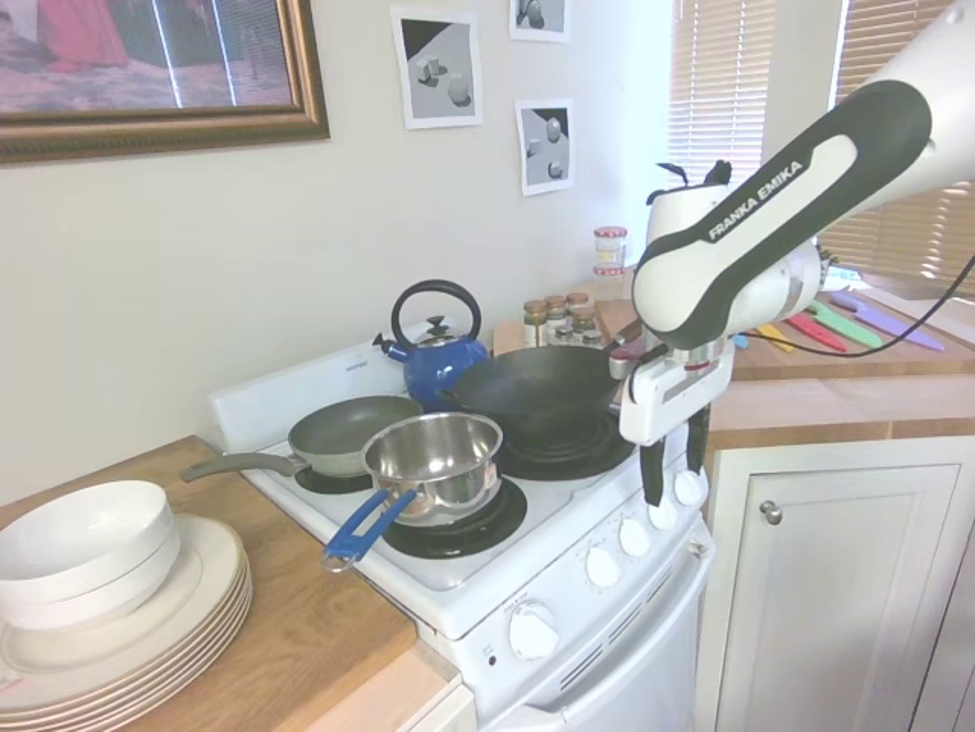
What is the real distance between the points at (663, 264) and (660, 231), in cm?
12.1
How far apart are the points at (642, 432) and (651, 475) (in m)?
0.092
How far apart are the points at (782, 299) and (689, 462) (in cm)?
29.5
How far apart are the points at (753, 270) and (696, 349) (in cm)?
19.1
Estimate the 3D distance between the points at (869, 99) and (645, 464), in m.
0.425
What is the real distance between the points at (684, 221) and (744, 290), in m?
0.138
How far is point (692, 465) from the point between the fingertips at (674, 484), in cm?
4.1
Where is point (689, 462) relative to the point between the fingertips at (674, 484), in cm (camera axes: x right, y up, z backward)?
2.7, 2.2, -2.4
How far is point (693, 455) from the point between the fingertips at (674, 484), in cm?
4.7
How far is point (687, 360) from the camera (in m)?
0.634
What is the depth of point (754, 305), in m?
0.509
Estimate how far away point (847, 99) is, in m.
0.381
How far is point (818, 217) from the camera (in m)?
0.402
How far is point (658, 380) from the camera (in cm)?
61.6
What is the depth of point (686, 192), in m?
0.585
